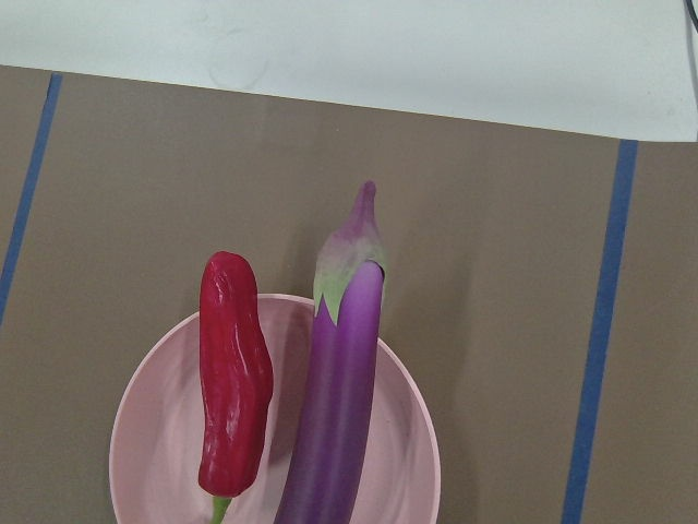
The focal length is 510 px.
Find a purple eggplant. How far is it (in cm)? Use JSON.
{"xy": [323, 479], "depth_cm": 26.9}
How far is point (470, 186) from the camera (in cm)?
31.8
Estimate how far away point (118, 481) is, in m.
0.308
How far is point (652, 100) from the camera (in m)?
0.386
